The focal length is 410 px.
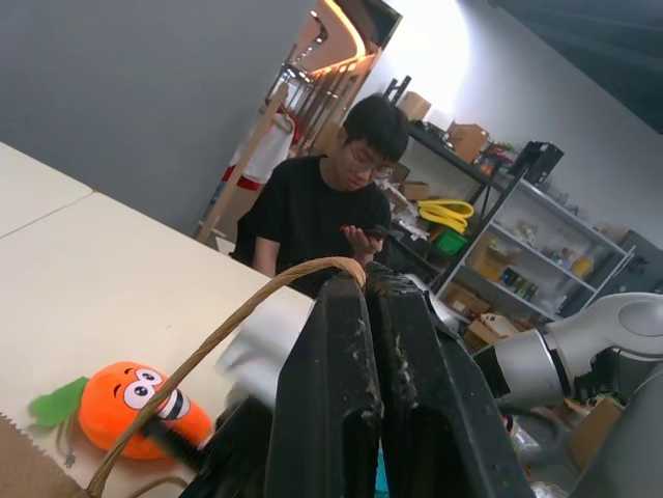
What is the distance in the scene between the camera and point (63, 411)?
0.995 ft

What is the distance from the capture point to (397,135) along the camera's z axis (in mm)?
936

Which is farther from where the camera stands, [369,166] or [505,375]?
[369,166]

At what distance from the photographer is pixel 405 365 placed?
0.200ft

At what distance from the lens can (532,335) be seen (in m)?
0.36

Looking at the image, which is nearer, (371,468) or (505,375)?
(371,468)

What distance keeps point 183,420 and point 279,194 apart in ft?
2.35

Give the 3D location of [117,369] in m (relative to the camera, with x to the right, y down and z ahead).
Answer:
(-0.171, 0.094, 0.322)

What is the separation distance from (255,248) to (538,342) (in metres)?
0.75

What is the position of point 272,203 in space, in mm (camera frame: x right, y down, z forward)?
(-142, -114, 983)

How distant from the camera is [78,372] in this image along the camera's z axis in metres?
0.34

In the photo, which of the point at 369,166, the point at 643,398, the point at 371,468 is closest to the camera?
the point at 371,468

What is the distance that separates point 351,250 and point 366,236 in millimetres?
65

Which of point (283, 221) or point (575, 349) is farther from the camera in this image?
point (283, 221)

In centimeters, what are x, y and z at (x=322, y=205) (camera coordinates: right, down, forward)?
(-2.3, -10.8, 97.9)

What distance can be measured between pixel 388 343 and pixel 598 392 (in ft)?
1.11

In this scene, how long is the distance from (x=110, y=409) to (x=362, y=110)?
81.1 cm

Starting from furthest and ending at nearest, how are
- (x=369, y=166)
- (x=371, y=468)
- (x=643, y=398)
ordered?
(x=369, y=166)
(x=643, y=398)
(x=371, y=468)

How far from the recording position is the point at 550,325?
1.183ft

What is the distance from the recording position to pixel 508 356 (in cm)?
35.5

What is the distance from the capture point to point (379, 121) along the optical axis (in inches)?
36.68

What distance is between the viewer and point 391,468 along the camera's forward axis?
61 mm

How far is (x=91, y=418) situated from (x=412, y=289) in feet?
1.02
